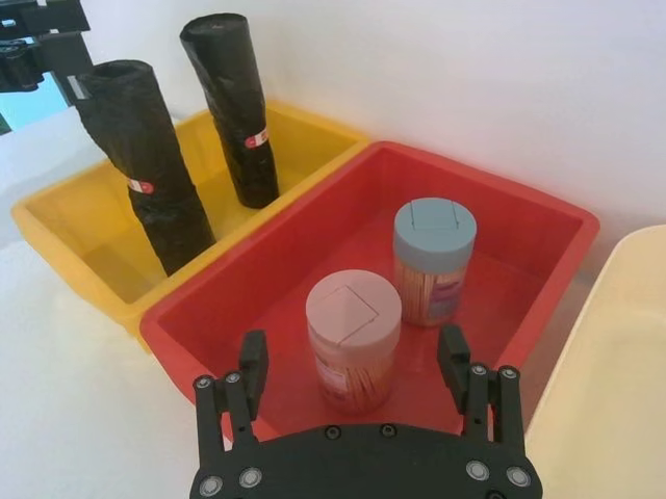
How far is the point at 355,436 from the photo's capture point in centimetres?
10.9

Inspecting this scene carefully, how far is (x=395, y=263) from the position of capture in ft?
0.86

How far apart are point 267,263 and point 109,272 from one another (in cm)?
15.8

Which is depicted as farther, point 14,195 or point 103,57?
point 103,57

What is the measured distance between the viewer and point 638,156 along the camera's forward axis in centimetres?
25.2

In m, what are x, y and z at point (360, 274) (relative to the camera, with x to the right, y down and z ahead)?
(0.014, 0.014, 0.221)

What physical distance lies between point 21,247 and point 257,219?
253 mm

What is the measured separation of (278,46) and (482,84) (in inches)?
7.55

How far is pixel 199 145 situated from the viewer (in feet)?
1.33

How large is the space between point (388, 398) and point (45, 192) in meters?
0.30

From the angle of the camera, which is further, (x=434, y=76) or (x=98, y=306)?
(x=434, y=76)

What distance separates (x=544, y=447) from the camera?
231mm

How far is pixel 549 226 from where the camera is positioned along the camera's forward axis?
276 mm

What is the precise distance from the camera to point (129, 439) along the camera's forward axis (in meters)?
0.26

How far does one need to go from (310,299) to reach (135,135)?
6.02 inches

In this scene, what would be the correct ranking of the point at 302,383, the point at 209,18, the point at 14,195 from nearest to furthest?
the point at 302,383 → the point at 209,18 → the point at 14,195

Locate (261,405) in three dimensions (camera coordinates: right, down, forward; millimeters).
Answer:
(-47, 100, 259)

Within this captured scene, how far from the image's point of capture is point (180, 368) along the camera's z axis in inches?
8.03

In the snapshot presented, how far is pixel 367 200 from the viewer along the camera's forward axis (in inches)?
13.72

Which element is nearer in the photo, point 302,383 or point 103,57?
point 302,383

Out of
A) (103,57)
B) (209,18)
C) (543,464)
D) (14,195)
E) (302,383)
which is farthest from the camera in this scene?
(103,57)

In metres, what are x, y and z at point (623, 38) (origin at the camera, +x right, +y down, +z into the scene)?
(0.161, -0.117, 0.225)

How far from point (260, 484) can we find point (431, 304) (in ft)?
0.62
